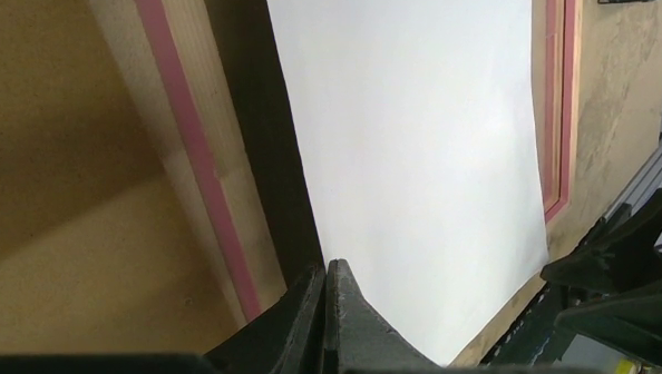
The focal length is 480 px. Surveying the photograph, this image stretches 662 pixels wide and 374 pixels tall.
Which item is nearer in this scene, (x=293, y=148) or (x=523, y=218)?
(x=293, y=148)

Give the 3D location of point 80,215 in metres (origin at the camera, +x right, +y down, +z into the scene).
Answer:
(-0.085, 0.010, 0.166)

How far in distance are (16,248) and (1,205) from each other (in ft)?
0.049

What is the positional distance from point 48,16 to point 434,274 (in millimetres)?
264

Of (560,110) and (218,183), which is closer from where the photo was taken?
(218,183)

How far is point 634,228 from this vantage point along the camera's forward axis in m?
0.377

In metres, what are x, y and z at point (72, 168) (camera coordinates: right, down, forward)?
(-0.085, -0.006, 0.161)

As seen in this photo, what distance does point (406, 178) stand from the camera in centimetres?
28.3

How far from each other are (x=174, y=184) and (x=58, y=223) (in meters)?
0.041

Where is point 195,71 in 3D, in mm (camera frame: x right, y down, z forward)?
(-48, -41, 172)

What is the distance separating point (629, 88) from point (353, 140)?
47.0cm

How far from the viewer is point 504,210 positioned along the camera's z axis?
382mm

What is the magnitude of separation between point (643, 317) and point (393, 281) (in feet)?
0.624

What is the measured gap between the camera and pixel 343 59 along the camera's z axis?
229 millimetres

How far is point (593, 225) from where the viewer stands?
569 mm

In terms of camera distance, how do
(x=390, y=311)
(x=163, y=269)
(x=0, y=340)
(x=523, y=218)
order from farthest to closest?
(x=523, y=218), (x=390, y=311), (x=163, y=269), (x=0, y=340)

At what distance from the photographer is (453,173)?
0.318 meters

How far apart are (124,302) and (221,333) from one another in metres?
0.049

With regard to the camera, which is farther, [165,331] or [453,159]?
[453,159]

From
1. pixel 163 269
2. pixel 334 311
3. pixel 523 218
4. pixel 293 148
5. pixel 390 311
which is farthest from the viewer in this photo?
pixel 523 218

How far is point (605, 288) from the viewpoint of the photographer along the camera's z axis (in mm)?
395

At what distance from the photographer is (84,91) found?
158mm

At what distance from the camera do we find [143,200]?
0.180 m
